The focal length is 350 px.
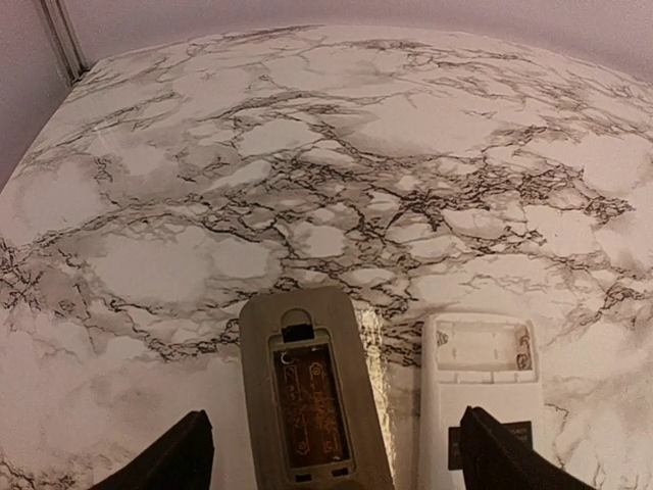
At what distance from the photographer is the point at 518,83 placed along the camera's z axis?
306 millimetres

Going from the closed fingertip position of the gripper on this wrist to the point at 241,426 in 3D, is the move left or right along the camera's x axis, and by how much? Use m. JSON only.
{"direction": "left", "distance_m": 0.039}

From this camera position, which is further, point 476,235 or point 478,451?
point 476,235

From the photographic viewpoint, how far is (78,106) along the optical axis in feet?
0.923

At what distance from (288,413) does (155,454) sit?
0.057 metres

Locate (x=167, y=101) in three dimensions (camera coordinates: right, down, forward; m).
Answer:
(-0.150, -0.137, 0.269)

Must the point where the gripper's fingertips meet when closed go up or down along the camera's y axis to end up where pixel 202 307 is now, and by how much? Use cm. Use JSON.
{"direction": "up", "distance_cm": 2.6}

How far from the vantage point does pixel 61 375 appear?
0.134 meters

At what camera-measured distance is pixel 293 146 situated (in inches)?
8.94

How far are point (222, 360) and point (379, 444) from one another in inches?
3.08

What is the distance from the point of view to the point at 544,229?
19.1 centimetres

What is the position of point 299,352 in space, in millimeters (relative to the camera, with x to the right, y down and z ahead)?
(-13, 38, 128)

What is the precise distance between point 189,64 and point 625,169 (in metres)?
0.453

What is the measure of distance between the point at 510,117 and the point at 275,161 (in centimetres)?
20.8

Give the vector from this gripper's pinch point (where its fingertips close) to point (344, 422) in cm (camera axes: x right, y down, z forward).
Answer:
(0.3, 0.6, 1.8)

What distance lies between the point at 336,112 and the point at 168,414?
0.230 meters

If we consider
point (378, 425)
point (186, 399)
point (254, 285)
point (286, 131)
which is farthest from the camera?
point (286, 131)

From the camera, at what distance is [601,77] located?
0.364m

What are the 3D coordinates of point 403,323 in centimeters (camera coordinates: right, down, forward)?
(3.3, 3.3, 15.7)

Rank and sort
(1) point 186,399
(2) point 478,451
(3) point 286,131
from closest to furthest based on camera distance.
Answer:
(2) point 478,451 < (1) point 186,399 < (3) point 286,131

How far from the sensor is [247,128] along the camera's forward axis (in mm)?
241

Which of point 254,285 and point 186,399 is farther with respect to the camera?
point 254,285

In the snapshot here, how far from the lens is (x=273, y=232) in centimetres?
18.6

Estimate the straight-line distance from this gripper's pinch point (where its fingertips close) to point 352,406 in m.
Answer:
0.022

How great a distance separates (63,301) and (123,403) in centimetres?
7.7

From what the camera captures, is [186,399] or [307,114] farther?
[307,114]

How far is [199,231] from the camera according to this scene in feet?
0.611
